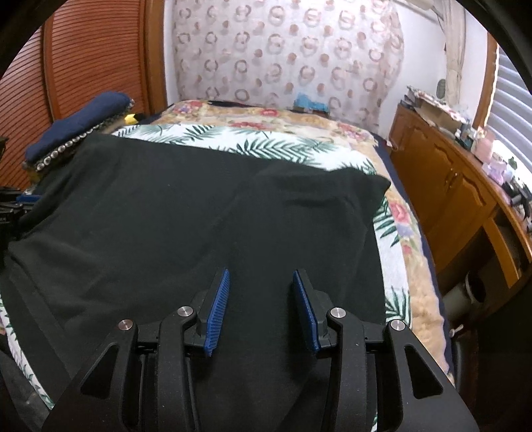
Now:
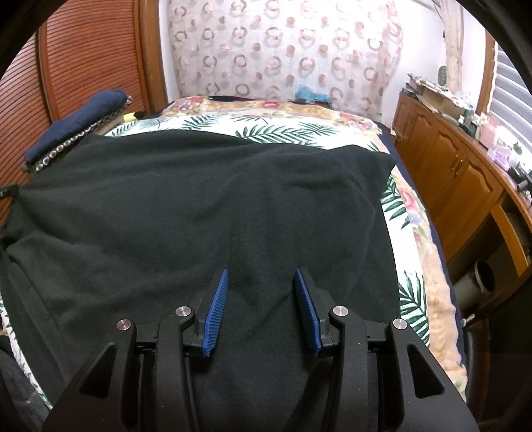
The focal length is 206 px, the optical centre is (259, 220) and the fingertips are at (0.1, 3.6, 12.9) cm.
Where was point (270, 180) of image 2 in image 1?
[270, 197]
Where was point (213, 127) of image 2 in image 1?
[215, 139]
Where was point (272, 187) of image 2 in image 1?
[271, 203]
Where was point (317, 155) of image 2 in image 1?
[315, 176]
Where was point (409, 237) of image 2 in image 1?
[397, 254]
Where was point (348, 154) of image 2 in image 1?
[344, 176]
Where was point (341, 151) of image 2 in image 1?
[337, 173]
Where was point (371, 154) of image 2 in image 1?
[366, 177]
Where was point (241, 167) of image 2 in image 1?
[243, 183]
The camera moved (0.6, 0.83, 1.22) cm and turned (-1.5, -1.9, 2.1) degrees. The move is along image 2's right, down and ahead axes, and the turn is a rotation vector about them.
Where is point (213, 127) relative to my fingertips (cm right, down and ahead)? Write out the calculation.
Match in image 1: (215, 139)
Lens distortion: small
Corrected for the turn = (215, 139) rotated by (1.5, 1.9, -2.1) degrees = (219, 135)
Disparity in y = 135 - 127 = 8 px, too small to triangulate
Depth ≈ 30.0 cm
Right of the camera ≈ -7.4 cm
Down from the camera ≈ -14.9 cm
Offset = (right, down, depth) - fingertips = (-7.4, -14.9, 30.0) - (0.1, 3.6, 12.9) = (-7.5, -18.5, 17.1) cm
Between the fingers? no
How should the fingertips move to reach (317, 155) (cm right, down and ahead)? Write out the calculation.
Match in image 1: (315, 176)
Lens distortion: too large to triangulate
Depth ≈ 17.4 cm
Right of the camera ≈ 5.2 cm
Down from the camera ≈ -5.9 cm
Offset = (right, down, depth) - fingertips = (5.2, -5.9, 17.4) - (0.1, 3.6, 12.9) = (5.1, -9.5, 4.5) cm
Between the fingers? no
